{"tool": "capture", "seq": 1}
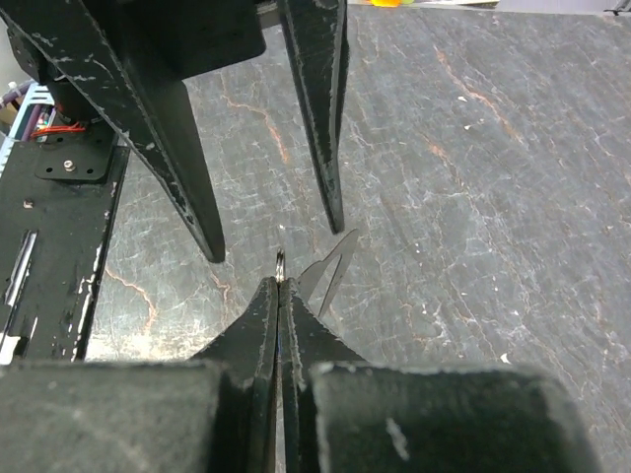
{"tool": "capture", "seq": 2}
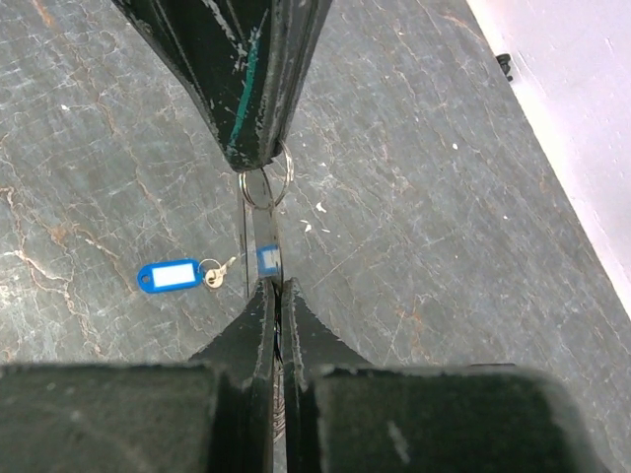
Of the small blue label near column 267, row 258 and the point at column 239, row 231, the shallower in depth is the small blue label near column 267, row 258.
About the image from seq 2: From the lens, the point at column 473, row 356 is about 16in away.
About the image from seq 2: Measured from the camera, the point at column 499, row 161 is 21in away.
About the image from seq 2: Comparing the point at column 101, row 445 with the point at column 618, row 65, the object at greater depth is the point at column 618, row 65.
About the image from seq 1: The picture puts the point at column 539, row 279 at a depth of 16in.
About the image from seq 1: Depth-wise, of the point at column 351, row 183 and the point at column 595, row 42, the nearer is the point at column 351, row 183.
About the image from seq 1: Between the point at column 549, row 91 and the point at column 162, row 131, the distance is 22in.
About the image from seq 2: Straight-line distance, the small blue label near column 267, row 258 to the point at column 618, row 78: 22in.
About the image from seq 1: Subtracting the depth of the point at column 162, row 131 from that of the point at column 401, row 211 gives 12in.
